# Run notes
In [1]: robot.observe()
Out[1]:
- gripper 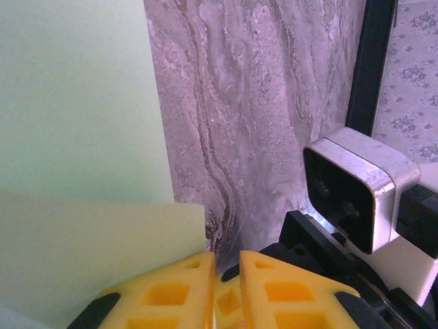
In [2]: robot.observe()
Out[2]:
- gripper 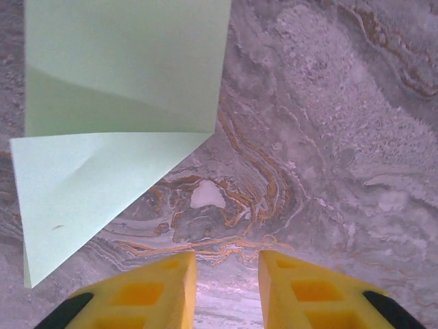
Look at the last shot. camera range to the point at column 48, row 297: 15 cm
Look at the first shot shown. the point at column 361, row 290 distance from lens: 12 cm
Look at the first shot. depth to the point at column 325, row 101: 31 cm
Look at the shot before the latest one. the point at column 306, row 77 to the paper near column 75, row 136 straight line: 21 cm
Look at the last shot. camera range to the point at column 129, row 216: 16 cm
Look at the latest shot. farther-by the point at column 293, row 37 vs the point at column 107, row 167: 3 cm
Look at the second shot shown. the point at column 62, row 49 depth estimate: 14 cm
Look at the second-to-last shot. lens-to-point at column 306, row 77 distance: 23 cm
